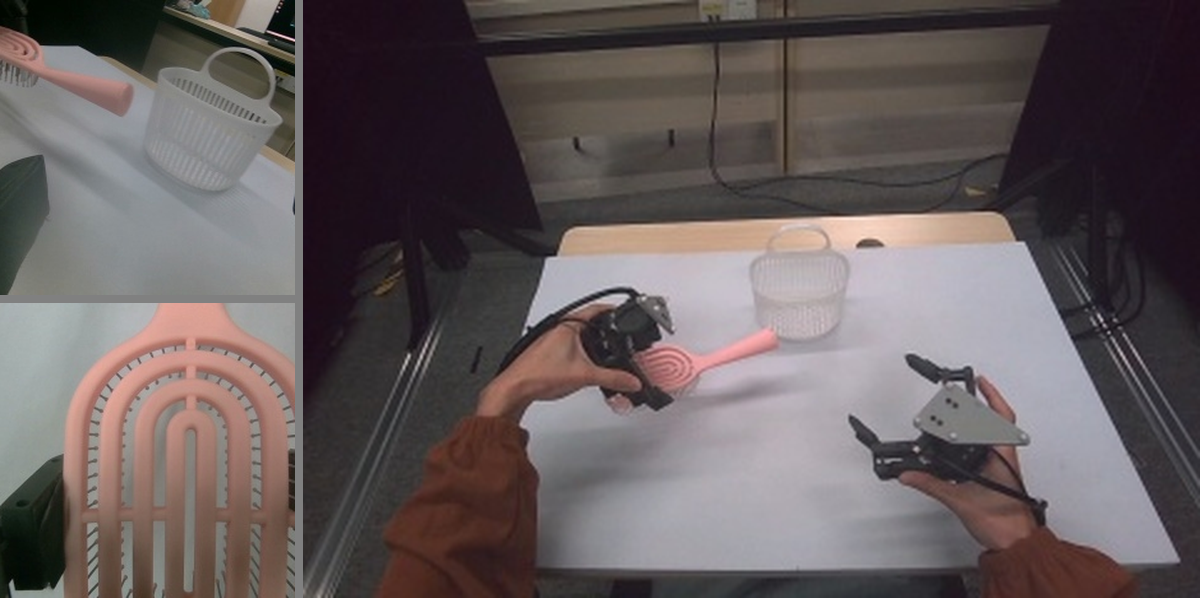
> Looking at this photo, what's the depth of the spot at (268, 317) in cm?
16.9 centimetres
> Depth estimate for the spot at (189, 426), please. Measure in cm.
7.5 centimetres
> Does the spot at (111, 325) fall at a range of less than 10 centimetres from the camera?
No
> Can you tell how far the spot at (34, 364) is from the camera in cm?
16.7 centimetres
